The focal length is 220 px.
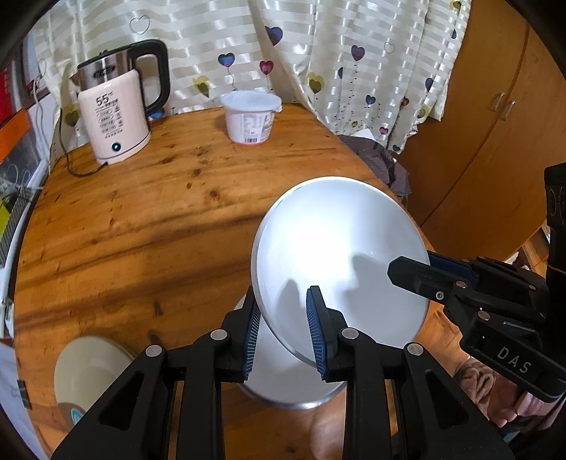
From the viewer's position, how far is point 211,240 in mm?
273

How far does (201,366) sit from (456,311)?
11.3 cm

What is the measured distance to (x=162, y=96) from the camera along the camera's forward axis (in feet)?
1.113

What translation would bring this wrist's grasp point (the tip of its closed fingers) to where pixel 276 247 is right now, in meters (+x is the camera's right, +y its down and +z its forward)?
(-0.003, -0.028, -0.002)

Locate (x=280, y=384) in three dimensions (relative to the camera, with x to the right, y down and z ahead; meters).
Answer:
(-0.001, 0.115, 0.142)

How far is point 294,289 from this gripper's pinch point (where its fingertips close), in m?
0.010

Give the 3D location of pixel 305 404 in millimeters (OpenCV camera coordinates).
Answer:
(20, 134, 135)

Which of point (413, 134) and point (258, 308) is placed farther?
point (413, 134)

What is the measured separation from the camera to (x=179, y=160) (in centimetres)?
35.7

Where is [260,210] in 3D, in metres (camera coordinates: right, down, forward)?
(-0.031, -0.039, 0.313)

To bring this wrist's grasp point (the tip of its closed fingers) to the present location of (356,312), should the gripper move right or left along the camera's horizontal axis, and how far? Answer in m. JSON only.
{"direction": "right", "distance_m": 0.054}

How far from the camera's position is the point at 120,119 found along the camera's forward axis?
0.919ft

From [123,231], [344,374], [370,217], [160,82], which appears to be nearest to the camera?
[344,374]

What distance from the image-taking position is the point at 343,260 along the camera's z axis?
158mm

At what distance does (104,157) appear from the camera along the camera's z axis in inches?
12.50

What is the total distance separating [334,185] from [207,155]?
0.322m

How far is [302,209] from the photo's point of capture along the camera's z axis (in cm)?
13.5

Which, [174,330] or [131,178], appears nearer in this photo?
[174,330]

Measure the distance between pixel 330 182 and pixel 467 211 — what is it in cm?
94.4

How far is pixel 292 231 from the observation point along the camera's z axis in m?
0.138

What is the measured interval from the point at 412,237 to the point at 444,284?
4.3 centimetres

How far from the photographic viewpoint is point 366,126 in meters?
0.841

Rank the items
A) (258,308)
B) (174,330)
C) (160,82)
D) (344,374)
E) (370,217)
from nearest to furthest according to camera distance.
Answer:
(344,374), (258,308), (370,217), (174,330), (160,82)

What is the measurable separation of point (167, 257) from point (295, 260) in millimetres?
188

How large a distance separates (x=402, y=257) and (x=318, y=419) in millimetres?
188

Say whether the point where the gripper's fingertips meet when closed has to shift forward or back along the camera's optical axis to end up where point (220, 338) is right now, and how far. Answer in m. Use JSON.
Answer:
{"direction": "back", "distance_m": 0.055}
